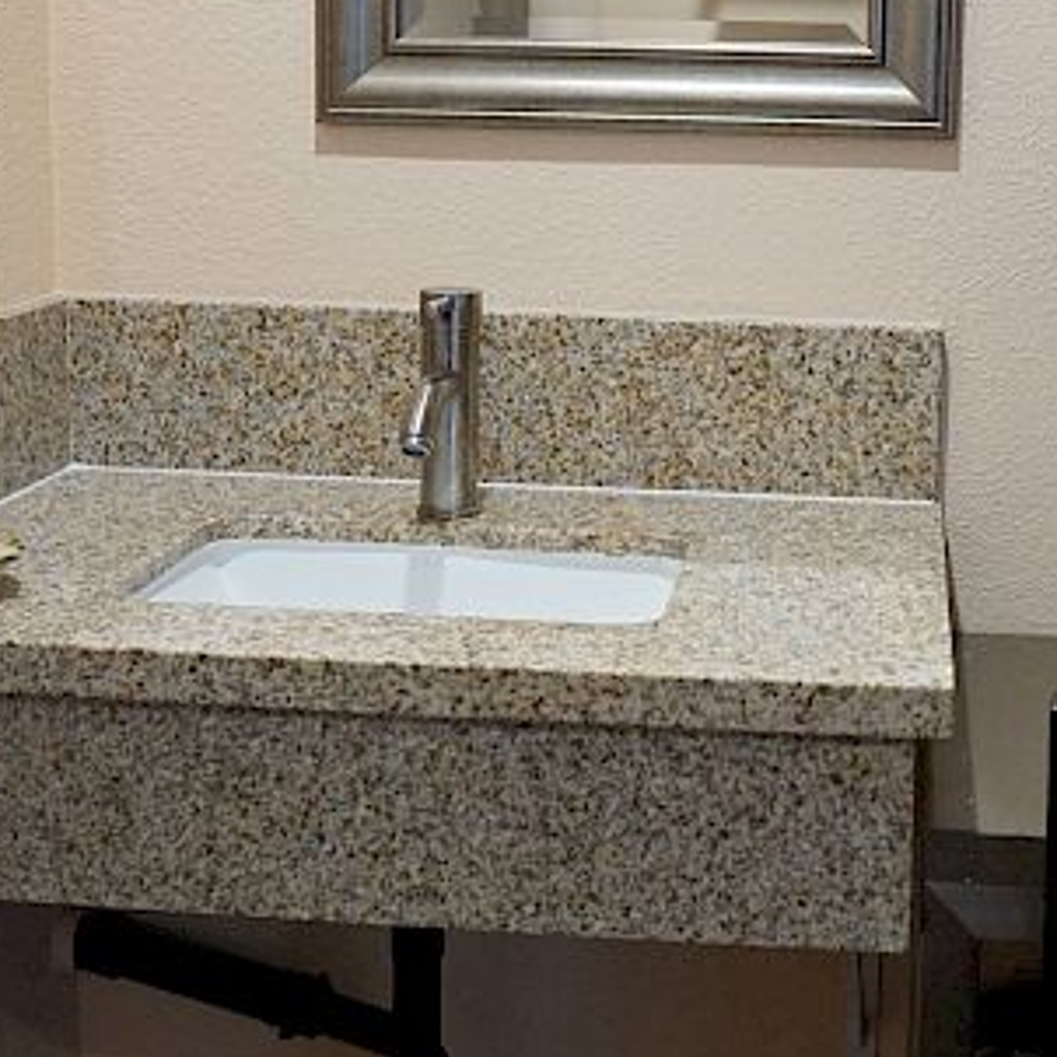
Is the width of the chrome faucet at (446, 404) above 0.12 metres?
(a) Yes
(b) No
b

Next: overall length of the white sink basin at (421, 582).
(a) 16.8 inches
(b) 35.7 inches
a

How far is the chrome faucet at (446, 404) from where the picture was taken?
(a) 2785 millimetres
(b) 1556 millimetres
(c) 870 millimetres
a

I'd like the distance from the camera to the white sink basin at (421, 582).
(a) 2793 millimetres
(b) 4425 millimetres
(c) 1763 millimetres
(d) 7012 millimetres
a

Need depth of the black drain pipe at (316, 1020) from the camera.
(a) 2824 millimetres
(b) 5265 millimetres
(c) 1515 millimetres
a

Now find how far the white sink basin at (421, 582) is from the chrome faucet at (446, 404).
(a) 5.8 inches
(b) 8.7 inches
a

